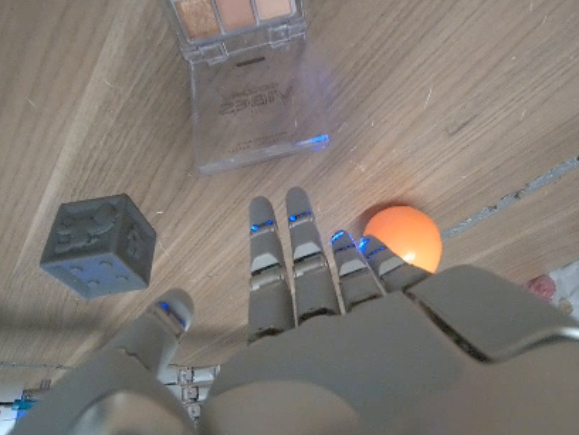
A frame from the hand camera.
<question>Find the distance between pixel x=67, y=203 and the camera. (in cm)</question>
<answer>26.8cm</answer>
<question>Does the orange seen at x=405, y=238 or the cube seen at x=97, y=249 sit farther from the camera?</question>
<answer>the orange</answer>
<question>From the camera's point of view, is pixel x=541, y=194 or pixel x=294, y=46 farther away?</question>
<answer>pixel x=541, y=194</answer>
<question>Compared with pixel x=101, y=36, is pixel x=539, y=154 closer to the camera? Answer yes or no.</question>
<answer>no</answer>
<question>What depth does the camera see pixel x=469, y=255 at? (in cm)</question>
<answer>41.2cm</answer>
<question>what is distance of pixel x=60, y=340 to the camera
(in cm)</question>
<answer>46.6cm</answer>
